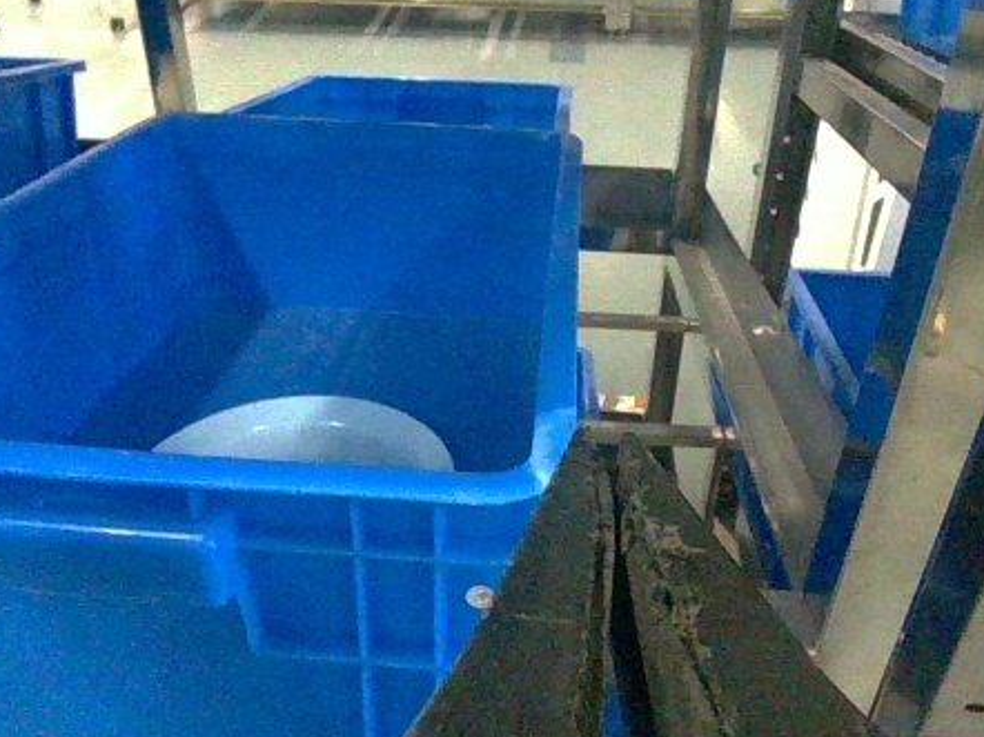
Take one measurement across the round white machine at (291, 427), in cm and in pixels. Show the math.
True span ≈ 15.0 cm
Opposite edges: (196, 421), (436, 437)
Apparent span = √((436 − 196)² + (437 − 421)²) = 241 px
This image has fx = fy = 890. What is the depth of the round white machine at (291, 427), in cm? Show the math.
Depth = focal length × true span ÷ apparent span = 890 × 15.0 ÷ 241 = 55.4 cm
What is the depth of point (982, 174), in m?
0.318
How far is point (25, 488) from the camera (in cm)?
28.6
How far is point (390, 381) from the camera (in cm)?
65.3
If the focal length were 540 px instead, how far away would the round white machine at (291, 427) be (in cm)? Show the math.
Depth = focal length × true span ÷ apparent span = 540 × 15.0 ÷ 241 = 33.6 cm
